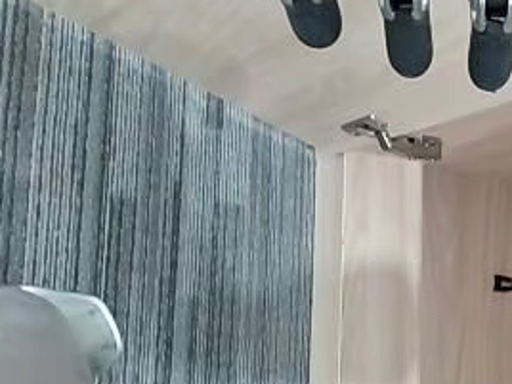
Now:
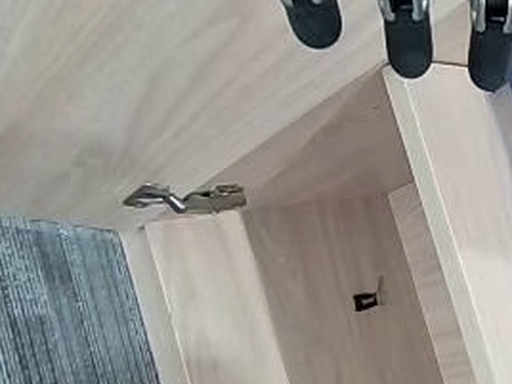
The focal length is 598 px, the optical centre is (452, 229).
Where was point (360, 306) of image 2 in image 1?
[498, 287]
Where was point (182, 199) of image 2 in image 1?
[391, 138]
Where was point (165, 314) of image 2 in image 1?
[336, 238]
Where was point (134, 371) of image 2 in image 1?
[295, 280]
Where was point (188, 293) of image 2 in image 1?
[360, 225]
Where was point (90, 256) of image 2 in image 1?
[289, 166]
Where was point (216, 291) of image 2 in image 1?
[383, 231]
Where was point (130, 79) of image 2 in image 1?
hidden
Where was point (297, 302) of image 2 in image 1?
[446, 265]
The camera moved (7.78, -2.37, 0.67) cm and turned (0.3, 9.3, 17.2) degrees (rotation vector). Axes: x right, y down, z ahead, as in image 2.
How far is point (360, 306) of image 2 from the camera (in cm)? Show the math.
Match in image 1: (498, 287)
Lens distortion: small
Without the rotation = (498, 287) rotated by (-0.3, -9.3, -17.2) degrees = (418, 288)
Shift in x = 418 − 360 = 58 px
Pixels from centre = 418 − 452 = -34 px
Depth = (focal length × move right − pixels from centre × move ahead) ÷ shift = (598 × 7.78 − (-34) × 0.67) ÷ 58 = (4652.44 − (-22.78)) ÷ 58 = 4675.22 ÷ 58 = 80.6 cm
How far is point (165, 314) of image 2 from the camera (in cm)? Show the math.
Match in image 1: (336, 238)
Lens distortion: small
Without the rotation = (336, 238) rotated by (-0.3, -9.3, -17.2) degrees = (241, 292)
Shift in x = 241 − 165 = 76 px
Pixels from centre = 241 − 452 = -211 px
Depth = (focal length × move right − pixels from centre × move ahead) ÷ shift = (598 × 7.78 − (-211) × 0.67) ÷ 76 = (4652.44 − (-141.37)) ÷ 76 = 4793.81 ÷ 76 = 63.1 cm
